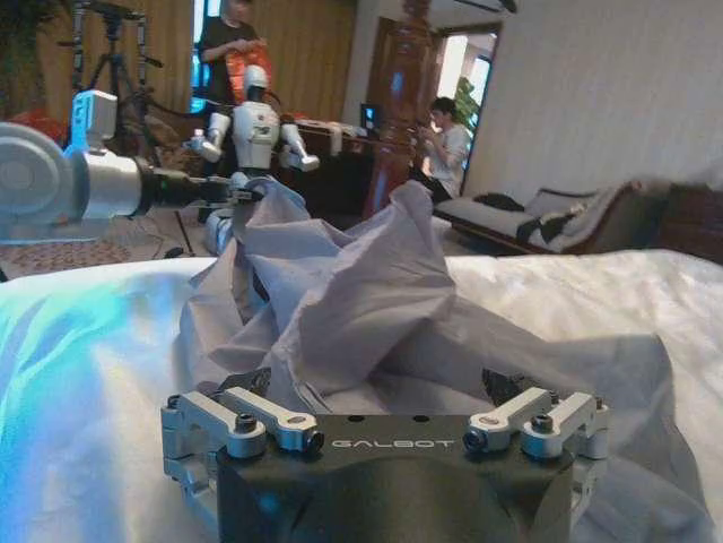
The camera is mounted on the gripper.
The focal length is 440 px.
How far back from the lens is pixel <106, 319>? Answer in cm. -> Around 45.6 cm.
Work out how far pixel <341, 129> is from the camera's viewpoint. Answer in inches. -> 134.8 in or so.
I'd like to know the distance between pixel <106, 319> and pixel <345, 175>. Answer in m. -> 3.314 m or so.
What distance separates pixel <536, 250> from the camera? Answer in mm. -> Pixel <536, 250> sits about 3237 mm away.
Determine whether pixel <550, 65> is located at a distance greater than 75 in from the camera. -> yep
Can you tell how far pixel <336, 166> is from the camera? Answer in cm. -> About 354.3 cm.
